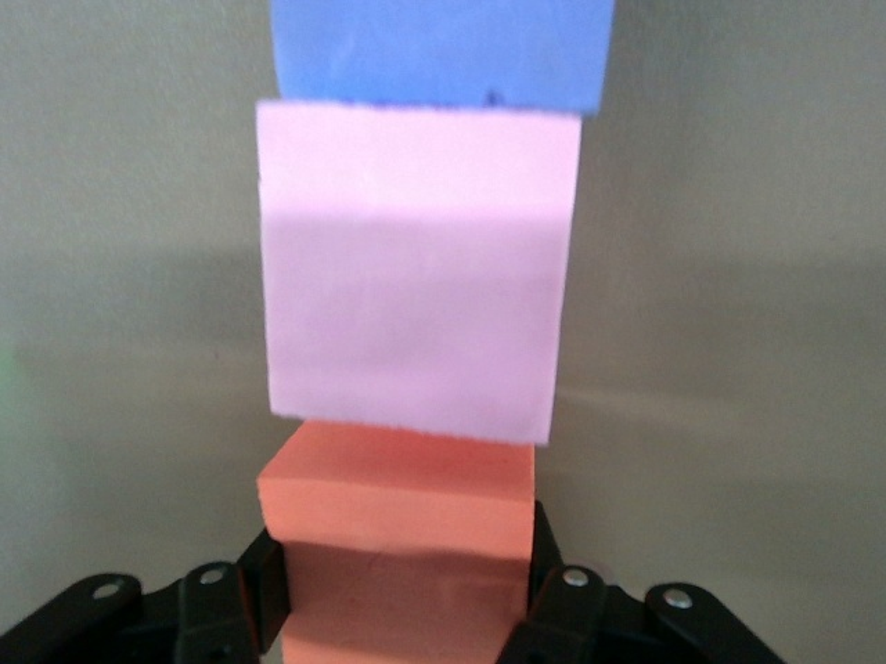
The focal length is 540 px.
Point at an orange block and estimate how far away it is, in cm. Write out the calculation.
Position in the image: (399, 531)
Endpoints: (280, 542), (532, 542)
Size in pixels = 532 - 280 = 252 px
True size ~ 6.0 cm
Depth = focal length * true size / size in pixels = 540 * 6.0 / 252 = 12.9 cm
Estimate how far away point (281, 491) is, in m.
0.123
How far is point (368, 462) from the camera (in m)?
0.127
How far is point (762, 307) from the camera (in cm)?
15.0
